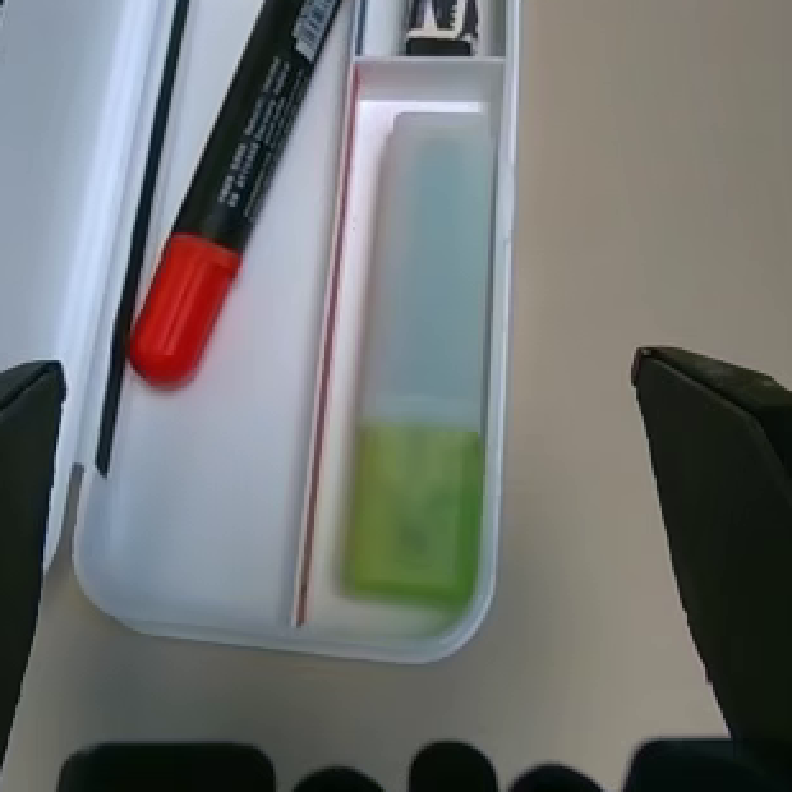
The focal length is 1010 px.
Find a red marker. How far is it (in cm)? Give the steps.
Location: (226, 198)
Endpoints: (208, 142), (275, 167)
Apparent size = √((275 − 208)² + (167 − 142)²) = 72 px
Actual size ≈ 1.7 cm
Distance from the camera = focal length × actual size ÷ apparent size = 1010 × 1.7 ÷ 72 = 23.8 cm
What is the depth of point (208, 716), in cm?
20.3
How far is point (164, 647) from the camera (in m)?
0.21
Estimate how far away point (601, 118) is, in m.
0.24
